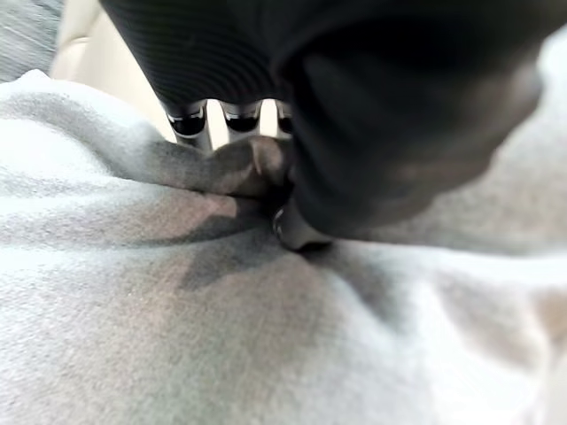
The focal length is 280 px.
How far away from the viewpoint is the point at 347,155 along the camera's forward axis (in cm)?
6.1

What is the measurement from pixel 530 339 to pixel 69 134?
19.8cm

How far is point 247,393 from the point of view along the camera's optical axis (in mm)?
87

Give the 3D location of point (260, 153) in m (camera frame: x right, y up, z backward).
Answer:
(-0.012, 0.031, -0.112)

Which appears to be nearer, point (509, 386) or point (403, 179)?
point (403, 179)

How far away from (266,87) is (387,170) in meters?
0.043

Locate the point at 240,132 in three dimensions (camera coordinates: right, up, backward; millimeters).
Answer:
(-22, 43, -124)

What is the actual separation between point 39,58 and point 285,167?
2.229 feet

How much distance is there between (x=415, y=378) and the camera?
0.093 m

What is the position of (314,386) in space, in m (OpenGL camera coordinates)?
(0.008, -0.051, -0.090)

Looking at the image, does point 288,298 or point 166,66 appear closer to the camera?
point 166,66

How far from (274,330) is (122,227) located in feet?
0.205

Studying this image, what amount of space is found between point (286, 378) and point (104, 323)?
0.202 ft

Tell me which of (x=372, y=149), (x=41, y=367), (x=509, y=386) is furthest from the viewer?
(x=509, y=386)

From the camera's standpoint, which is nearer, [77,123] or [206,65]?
[206,65]

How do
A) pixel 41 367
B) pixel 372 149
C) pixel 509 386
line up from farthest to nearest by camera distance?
1. pixel 509 386
2. pixel 41 367
3. pixel 372 149

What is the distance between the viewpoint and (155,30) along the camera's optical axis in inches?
2.44

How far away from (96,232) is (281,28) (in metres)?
0.082

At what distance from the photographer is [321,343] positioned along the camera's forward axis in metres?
0.097

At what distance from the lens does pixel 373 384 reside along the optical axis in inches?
3.60

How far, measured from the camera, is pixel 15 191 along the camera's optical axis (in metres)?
0.091

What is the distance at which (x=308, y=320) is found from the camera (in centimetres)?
10.1

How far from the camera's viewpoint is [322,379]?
0.091 meters
